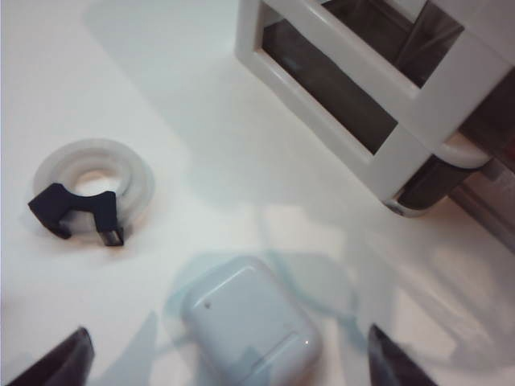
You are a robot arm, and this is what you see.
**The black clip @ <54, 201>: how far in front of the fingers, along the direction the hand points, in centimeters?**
7.3 centimeters

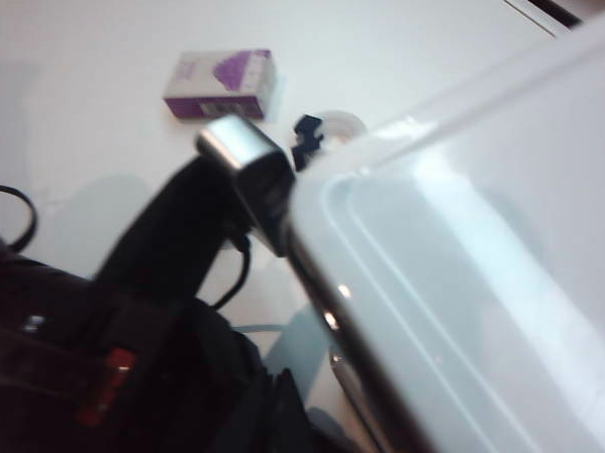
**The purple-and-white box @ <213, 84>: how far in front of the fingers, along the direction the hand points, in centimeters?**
27.9 centimeters

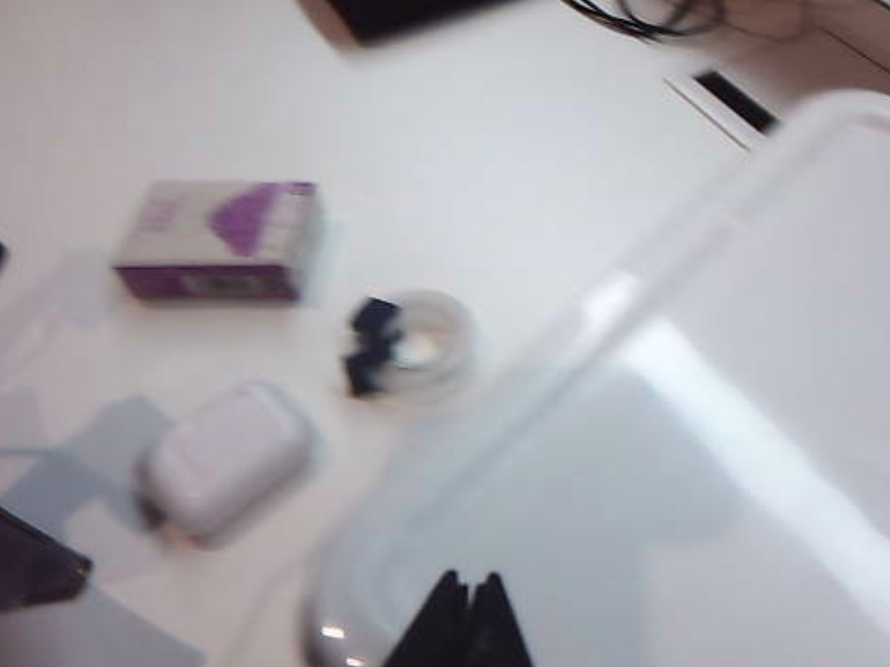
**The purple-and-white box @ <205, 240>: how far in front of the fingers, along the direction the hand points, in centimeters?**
25.3 centimeters

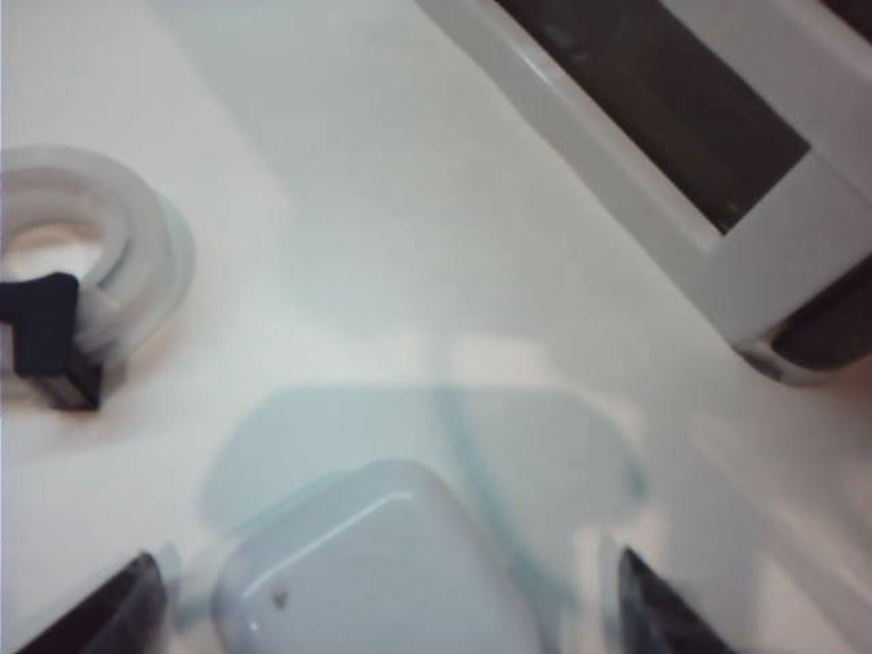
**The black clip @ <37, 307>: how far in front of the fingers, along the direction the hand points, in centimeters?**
3.0 centimeters

